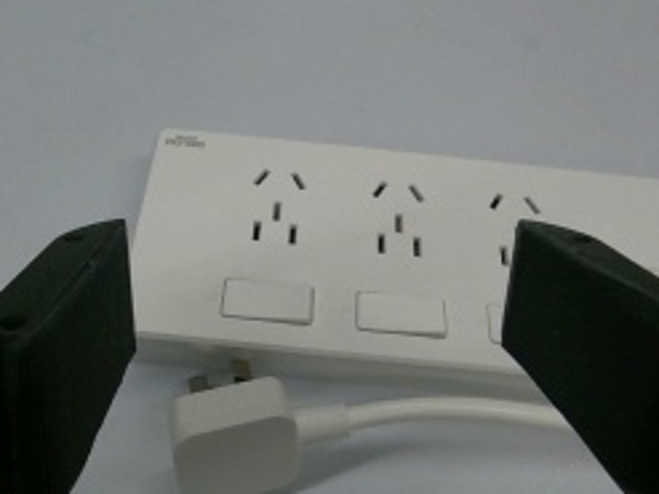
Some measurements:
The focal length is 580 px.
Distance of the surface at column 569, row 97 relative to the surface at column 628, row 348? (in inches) ~9.2 in
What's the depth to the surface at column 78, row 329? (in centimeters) ~8.0 cm
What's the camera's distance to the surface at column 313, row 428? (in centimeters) ~17.3 cm
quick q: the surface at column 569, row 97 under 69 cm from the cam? yep
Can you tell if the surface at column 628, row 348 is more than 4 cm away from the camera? yep
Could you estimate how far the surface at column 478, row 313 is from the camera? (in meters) ~0.198 m
